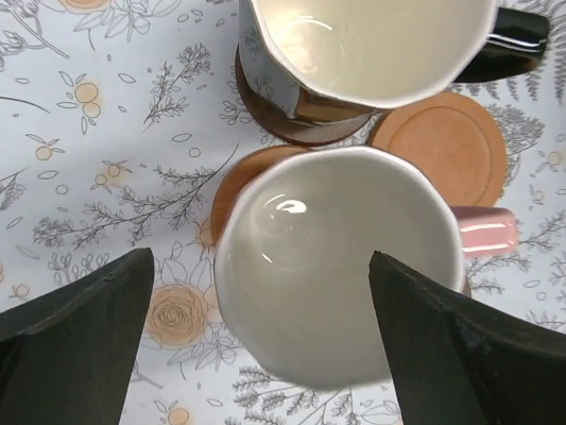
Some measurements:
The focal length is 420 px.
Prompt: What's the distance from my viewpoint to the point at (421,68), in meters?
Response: The point at (421,68) sits about 0.145 meters away.

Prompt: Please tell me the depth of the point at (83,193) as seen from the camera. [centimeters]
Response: 23.6 centimeters or so.

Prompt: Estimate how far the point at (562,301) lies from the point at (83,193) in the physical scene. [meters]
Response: About 0.314 meters apart.

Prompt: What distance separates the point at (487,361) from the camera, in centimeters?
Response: 7.4 centimeters from the camera.

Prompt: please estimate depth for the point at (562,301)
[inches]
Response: Somewhere near 11.2 inches.

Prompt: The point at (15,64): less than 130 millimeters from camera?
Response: No

